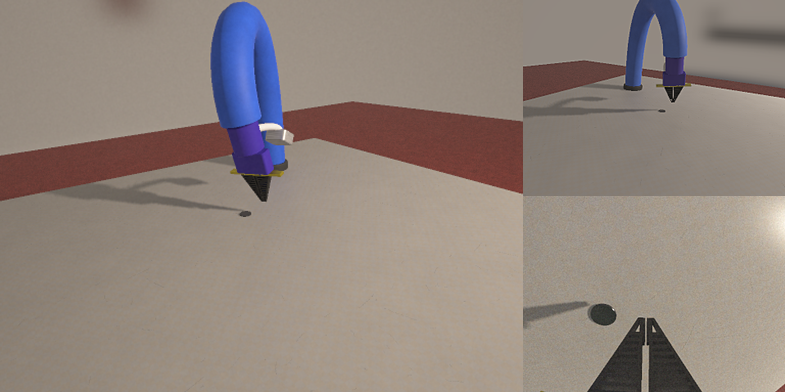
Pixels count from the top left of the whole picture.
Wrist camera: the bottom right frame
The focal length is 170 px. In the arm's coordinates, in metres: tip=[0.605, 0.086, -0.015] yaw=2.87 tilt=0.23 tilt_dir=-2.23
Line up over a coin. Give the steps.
Coin: pixel (603, 314)
Going straight down, the gripper lands at: (643, 298)
Gap right in the picture ≈ -0.036 m
Gap up in the picture ≈ -0.014 m
Picture right, in the arm's axes = (cos(yaw), sin(yaw)) = (cos(2.87), sin(2.87)) = (-0.963, 0.268)
Picture up, in the arm's axes = (-sin(yaw), cos(yaw)) = (-0.268, -0.963)
Move = gap right * picture right + gap up * picture up = -0.036 * (-0.963, 0.268) + (-0.014) * (-0.268, -0.963) = (0.038, 0.004) m
New position = tip + move = (0.605, 0.086) + (0.038, 0.004) = (0.643, 0.090) m
Distance to move = sqrt(0.038^2 + 0.004^2) = 0.038 m
Lined up to begin with (within 0.02 m)? 0.038 >= 0.02, so no
